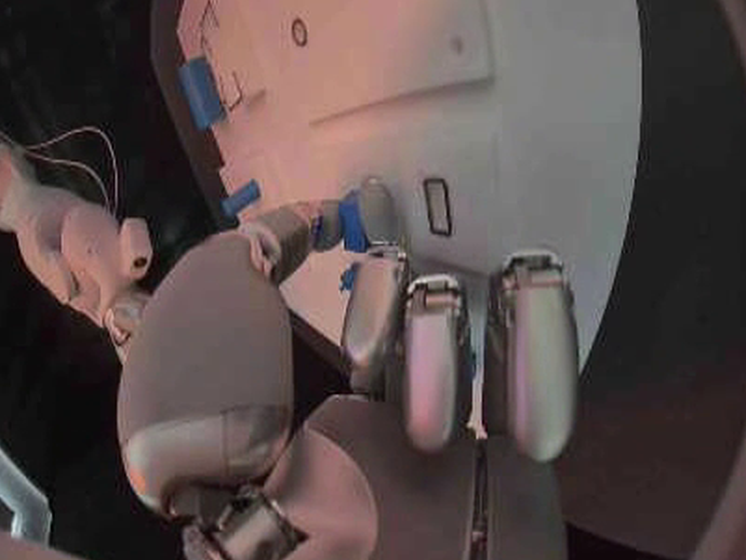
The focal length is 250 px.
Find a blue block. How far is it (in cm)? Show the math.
Pixel: (198, 80)
Edges: (190, 59), (211, 123)
Size in pixels = sqrt((211 - 190)^2 + (123 - 59)^2) = 67 px
Physical size: about 5.9 cm
Depth = focal length * physical size / size in pixels = 250 * 5.9 / 67 = 22.0 cm
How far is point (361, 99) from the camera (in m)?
0.108
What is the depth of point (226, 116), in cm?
24.3
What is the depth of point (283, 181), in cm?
20.6
